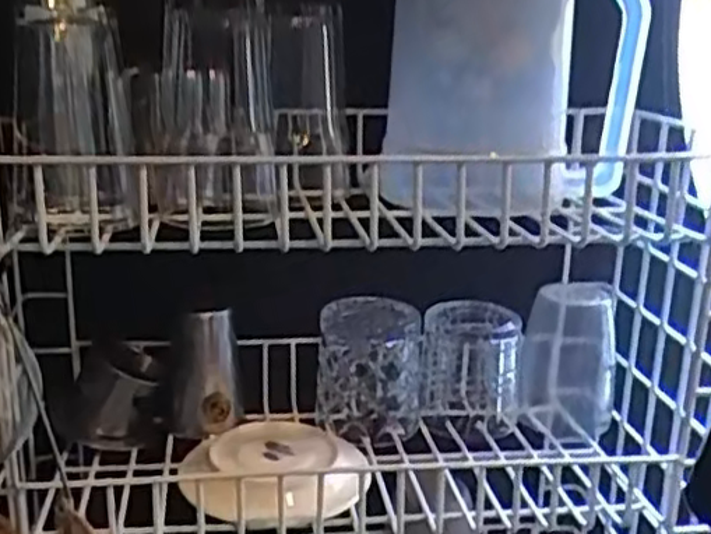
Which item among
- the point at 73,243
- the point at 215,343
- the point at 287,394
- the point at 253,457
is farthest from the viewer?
the point at 287,394

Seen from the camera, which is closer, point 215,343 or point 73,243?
point 73,243

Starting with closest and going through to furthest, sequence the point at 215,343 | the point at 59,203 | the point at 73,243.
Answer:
1. the point at 73,243
2. the point at 59,203
3. the point at 215,343

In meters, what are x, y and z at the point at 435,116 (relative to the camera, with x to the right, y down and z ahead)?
(0.059, -0.111, 0.649)

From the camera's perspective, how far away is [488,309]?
0.72 meters

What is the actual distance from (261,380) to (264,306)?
72 mm

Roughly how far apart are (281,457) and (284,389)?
0.14 m

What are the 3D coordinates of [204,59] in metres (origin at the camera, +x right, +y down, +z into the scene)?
(-0.111, -0.153, 0.639)

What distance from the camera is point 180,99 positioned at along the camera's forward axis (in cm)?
57.3

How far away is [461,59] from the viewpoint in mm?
656

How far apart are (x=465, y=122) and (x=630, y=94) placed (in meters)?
0.12

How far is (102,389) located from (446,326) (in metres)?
0.28

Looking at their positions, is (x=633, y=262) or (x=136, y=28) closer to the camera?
(x=136, y=28)

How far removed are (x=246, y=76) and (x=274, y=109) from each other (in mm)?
57

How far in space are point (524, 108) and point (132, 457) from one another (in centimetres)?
41.3

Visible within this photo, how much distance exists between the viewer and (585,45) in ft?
1.96

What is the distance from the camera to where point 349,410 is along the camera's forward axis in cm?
70.7

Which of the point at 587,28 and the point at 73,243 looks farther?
the point at 587,28

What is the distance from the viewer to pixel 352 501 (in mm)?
585

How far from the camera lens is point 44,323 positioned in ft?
2.24

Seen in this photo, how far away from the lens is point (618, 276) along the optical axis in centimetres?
73.4

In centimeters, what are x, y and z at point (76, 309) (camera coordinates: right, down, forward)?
(-22.3, 3.4, 68.6)

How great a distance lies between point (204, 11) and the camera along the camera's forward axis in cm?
52.5
